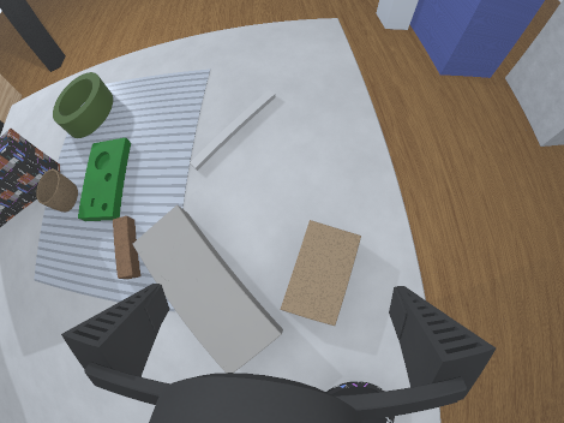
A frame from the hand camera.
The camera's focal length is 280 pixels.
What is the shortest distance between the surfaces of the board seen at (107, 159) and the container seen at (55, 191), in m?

0.022 m

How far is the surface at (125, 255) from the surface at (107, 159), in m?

0.154 m

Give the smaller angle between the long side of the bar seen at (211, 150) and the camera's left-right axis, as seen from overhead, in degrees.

49 degrees

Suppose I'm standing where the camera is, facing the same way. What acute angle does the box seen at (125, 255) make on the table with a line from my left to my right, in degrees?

76 degrees

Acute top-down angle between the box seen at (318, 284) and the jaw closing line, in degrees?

72 degrees

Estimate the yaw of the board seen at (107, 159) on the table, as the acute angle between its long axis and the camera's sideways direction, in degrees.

87 degrees

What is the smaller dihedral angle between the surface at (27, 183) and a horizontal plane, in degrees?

90 degrees

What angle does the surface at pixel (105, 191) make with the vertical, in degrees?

90 degrees

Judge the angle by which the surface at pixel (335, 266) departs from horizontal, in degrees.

0 degrees

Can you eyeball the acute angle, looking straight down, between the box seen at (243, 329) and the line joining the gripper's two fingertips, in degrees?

48 degrees

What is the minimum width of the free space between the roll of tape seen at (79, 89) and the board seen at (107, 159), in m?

0.041 m

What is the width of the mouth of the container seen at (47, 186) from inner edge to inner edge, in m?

0.048 m

